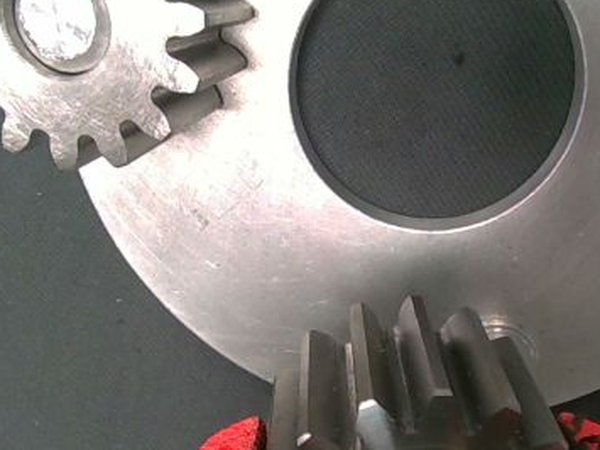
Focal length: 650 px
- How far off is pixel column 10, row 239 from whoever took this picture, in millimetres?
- Roughly 151 millimetres.
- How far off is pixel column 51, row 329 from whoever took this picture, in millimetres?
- Roughly 157 millimetres.
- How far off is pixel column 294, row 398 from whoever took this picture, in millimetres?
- Roughly 88 millimetres.
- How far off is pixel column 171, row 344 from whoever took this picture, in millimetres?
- Roughly 152 millimetres.
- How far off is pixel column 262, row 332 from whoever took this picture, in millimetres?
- Roughly 139 millimetres.
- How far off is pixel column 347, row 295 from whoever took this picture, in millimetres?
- Roughly 133 millimetres.
